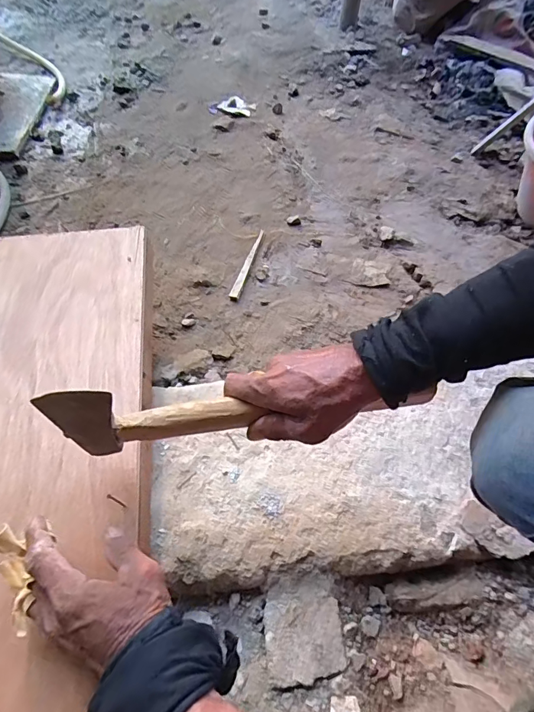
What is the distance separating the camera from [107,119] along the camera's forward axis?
1220mm

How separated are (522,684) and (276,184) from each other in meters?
0.96

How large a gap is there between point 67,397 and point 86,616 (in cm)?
15.7

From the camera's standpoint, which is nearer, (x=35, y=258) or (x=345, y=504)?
(x=345, y=504)

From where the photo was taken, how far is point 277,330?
72.4 centimetres

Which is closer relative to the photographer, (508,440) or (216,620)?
(508,440)

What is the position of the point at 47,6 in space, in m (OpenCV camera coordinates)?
(-0.894, -1.423, 1.759)

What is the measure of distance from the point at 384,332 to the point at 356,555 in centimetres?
26.1

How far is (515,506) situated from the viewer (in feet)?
0.98

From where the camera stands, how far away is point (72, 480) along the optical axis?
1.451 ft

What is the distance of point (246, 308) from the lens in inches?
29.86

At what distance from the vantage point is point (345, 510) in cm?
48.6

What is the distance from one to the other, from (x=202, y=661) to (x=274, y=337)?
484mm

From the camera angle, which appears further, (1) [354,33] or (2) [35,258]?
(1) [354,33]

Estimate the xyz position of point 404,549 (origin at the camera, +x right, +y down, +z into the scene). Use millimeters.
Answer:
(149, 210, 468)

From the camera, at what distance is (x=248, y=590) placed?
1.508 ft

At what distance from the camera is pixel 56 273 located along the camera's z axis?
2.007ft

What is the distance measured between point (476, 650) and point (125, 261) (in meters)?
0.63

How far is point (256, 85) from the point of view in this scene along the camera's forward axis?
1.33 metres

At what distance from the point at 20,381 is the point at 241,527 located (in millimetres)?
304

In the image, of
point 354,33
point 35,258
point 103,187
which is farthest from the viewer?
point 354,33

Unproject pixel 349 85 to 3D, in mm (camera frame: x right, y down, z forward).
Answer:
(261, -858, 1367)

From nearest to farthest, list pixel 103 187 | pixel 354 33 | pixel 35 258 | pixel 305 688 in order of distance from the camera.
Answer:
pixel 305 688 < pixel 35 258 < pixel 103 187 < pixel 354 33
